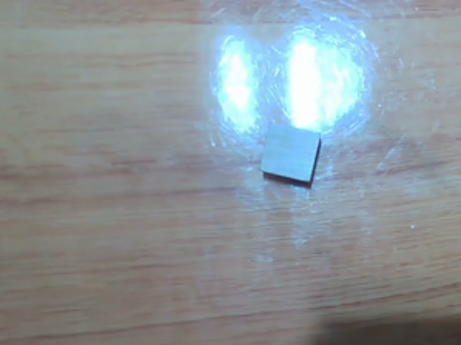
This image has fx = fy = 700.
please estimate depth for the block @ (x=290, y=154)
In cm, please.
39.8 centimeters
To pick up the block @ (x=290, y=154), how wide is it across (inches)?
1.2 inches
